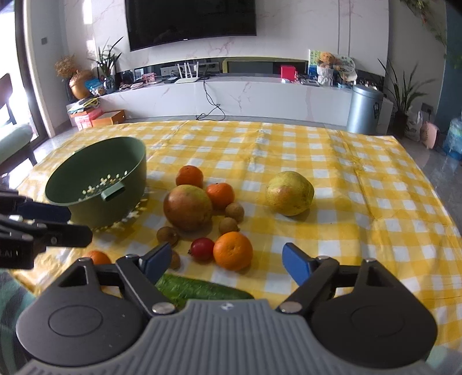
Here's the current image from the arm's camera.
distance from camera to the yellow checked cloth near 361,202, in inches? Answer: 12.6 in.
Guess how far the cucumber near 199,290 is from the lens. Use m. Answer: 0.195 m.
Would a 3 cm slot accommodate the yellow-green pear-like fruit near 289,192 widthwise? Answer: Nope.
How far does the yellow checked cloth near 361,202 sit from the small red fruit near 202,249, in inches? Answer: 10.7 in.
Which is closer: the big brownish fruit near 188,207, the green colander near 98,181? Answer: The big brownish fruit.
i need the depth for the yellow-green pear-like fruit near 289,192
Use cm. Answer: 27.9 cm.
